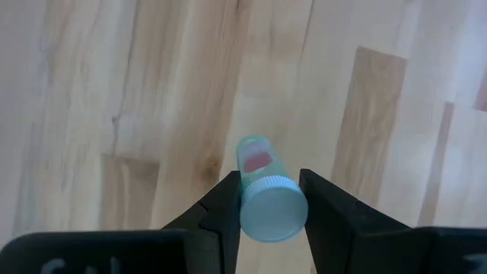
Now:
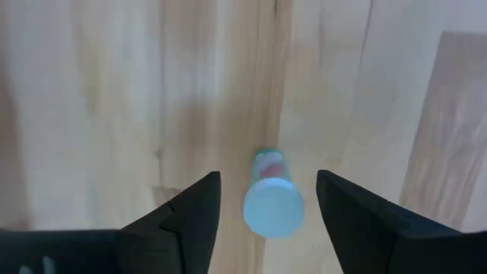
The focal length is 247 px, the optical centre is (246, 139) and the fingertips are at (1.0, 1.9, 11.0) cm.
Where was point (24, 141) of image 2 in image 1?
out of view
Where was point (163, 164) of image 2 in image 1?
[118, 131]
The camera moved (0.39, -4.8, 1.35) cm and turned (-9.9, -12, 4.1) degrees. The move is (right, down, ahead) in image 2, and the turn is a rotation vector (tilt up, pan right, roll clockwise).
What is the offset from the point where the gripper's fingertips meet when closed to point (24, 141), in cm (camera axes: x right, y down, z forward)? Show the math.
Same point in image 1: out of view, so can't triangulate
Estimated depth ≈ 16.7 cm
Right of the camera ≈ -15.2 cm
Down from the camera ≈ 0.1 cm
Offset = (right, down, depth) - fingertips = (-15.2, 0.1, 16.7) - (1.0, 1.9, 11.0) = (-16.2, -1.8, 5.7) cm
Would the fingertips close on that exact spot? no
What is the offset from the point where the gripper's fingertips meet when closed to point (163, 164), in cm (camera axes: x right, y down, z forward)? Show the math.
Same point in image 1: (118, 131)
Lens distortion: small
With the camera's turn undone = (118, 131) rotated by (9.9, 12, -4.1) degrees = (175, 97)
Parallax in y = 97 - 164 = -67 px
Pixels from centre = 97 - 139 = -42 px
Depth = (focal length * move down - pixels from centre * move ahead) / parallax = (247 * (-4.8) - (-42) * 1.35) / (-67) = (-1185.6 - (-56.7)) / (-67) = -1128.9 / (-67) = 16.8 cm
Right of the camera = (x - centre x) * depth / focal length = (163 - 246) * 16.8 / 247 = -5.6 cm
Down from the camera = (y - centre y) * depth / focal length = (164 - 139) * 16.8 / 247 = 1.7 cm
Offset = (right, down, depth) - fingertips = (-5.6, 1.7, 16.8) - (1.0, 1.9, 11.0) = (-6.6, -0.2, 5.8) cm
Would the fingertips close on that exact spot? no
